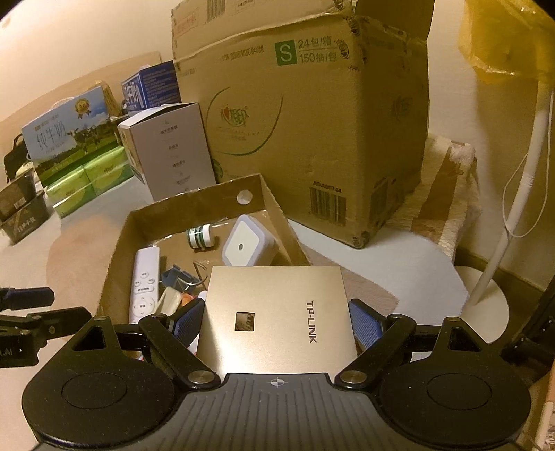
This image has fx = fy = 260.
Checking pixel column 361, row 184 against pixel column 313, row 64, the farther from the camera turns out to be pixel column 361, row 184.
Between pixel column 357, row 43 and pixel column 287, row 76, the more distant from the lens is pixel column 287, row 76.
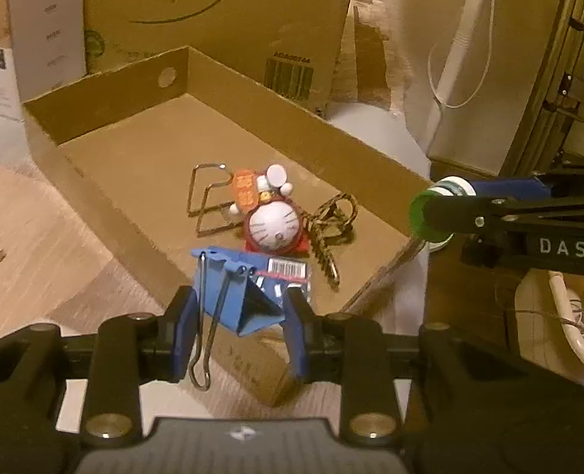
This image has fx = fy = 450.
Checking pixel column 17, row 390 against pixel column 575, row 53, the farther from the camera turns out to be pixel column 575, row 53.
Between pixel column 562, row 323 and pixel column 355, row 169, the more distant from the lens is pixel column 562, row 323.
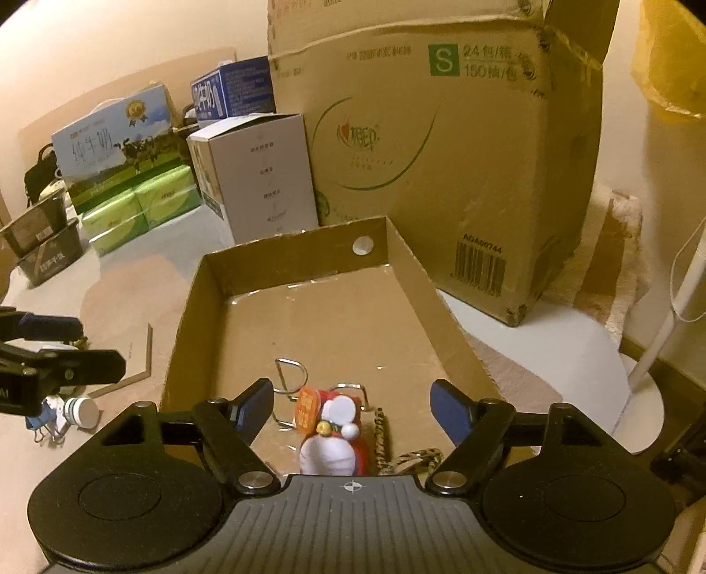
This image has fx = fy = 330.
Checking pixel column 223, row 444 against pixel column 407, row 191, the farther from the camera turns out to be pixel column 407, row 191.
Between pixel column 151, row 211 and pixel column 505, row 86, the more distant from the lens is pixel column 151, row 211.
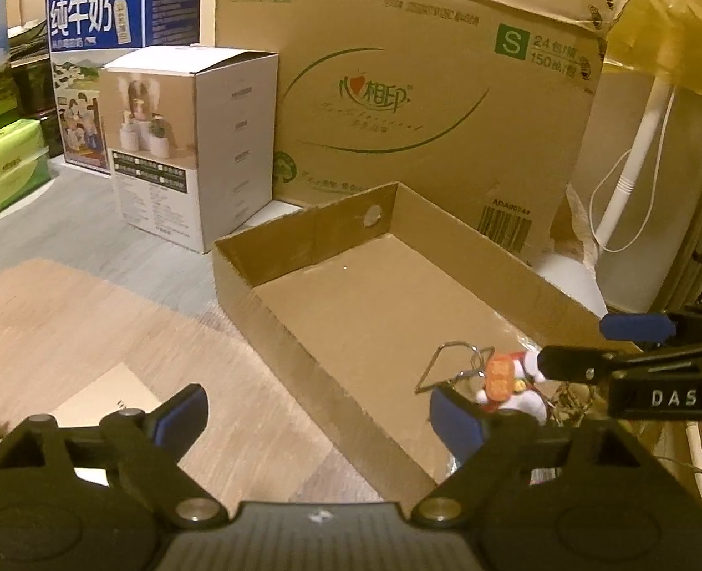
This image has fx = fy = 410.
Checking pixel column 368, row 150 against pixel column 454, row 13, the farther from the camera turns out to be pixel column 368, row 150.
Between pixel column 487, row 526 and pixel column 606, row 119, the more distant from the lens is pixel column 606, row 119.
